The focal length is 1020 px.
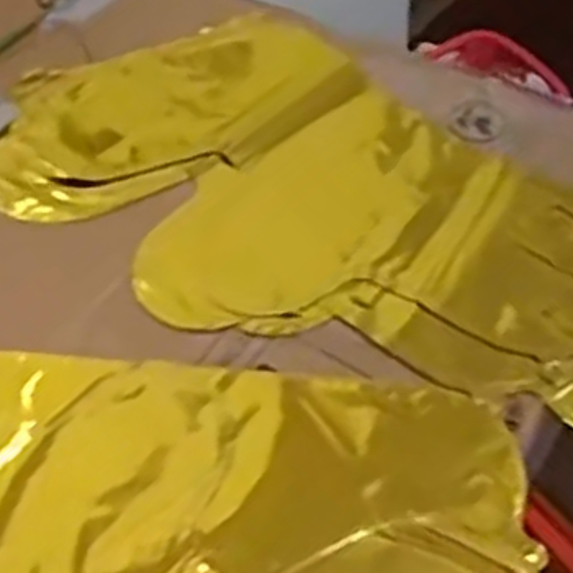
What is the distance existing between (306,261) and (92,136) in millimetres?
185

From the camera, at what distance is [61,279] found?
24.83 inches

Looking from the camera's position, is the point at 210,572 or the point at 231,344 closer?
the point at 210,572

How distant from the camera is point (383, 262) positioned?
603 millimetres

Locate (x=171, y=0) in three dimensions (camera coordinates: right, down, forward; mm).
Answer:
(-88, -218, 768)

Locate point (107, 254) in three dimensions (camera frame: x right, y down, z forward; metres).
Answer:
(-0.111, -0.020, 0.634)

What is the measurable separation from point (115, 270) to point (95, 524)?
0.557ft

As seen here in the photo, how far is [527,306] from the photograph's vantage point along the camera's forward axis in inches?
22.74

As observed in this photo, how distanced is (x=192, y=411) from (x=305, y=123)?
0.735ft

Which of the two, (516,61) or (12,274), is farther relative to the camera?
(516,61)

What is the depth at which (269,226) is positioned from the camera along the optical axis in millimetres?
622

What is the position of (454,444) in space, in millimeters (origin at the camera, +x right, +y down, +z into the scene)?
(85, 80, 528)

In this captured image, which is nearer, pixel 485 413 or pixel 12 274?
pixel 485 413

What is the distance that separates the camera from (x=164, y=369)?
565 millimetres

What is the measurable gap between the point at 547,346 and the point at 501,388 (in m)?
0.038

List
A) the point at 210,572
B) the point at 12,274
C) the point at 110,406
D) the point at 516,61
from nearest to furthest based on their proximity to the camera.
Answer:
the point at 210,572 → the point at 110,406 → the point at 12,274 → the point at 516,61

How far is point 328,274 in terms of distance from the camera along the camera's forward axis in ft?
1.968

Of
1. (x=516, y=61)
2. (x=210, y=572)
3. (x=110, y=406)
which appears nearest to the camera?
(x=210, y=572)

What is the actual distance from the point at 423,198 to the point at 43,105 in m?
0.278

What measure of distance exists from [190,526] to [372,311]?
0.516ft

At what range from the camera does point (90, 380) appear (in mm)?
568

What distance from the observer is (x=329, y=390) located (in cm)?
55.4

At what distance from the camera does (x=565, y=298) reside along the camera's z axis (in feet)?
1.902
